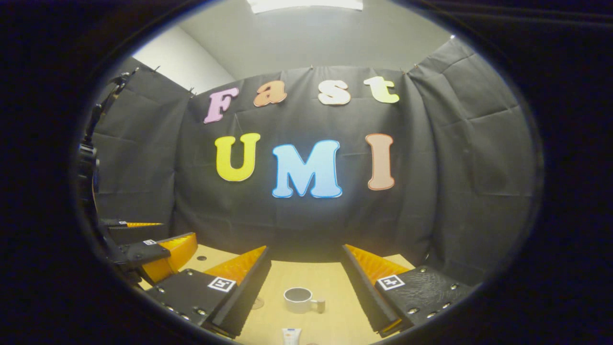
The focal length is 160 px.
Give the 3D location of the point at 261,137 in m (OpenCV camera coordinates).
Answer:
(-0.221, -0.306, 0.789)

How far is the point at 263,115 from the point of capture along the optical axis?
2.611 feet

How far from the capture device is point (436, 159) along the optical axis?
612mm

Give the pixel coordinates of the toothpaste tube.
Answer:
[291, 336]

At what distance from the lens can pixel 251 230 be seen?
2.509 ft

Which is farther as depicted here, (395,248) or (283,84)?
(283,84)

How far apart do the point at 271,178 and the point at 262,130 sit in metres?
0.31

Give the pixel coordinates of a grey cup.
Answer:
(299,299)

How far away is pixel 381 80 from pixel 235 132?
3.182 feet

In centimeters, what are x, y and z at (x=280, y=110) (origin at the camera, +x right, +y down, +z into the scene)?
(-12.5, -48.2, 77.9)

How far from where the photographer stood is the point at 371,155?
2.246 ft

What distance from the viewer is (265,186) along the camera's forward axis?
767 mm

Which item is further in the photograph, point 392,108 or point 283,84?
point 283,84

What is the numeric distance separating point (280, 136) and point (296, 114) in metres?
0.16

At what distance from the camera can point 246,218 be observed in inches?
30.44

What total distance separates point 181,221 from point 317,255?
951mm

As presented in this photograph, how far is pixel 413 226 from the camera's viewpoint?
0.65 metres

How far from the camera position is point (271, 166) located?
76.8 cm
